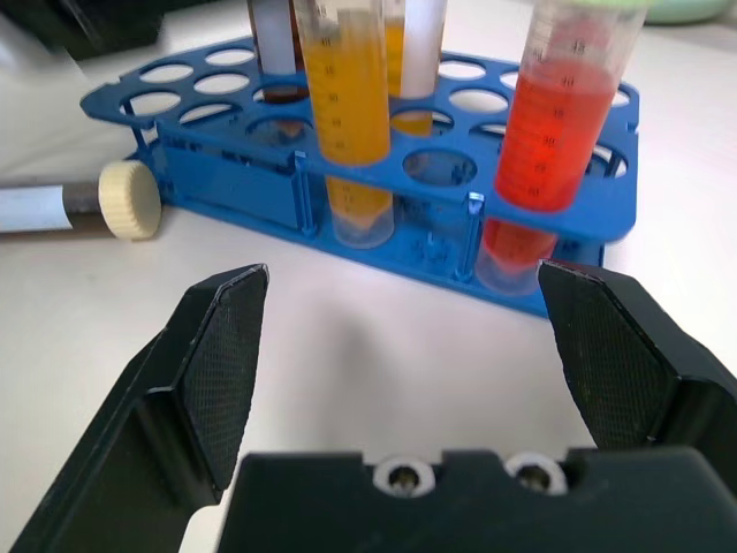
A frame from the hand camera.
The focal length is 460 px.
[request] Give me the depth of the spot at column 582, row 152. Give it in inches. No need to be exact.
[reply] 6 in
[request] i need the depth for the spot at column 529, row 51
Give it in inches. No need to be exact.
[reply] 5 in
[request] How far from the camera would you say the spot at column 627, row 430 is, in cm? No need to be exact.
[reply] 7 cm
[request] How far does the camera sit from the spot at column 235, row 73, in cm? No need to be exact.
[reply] 24 cm
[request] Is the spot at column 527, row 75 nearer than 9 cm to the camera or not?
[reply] nope
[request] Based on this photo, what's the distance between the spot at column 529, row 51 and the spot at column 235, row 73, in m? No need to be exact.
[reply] 0.17 m
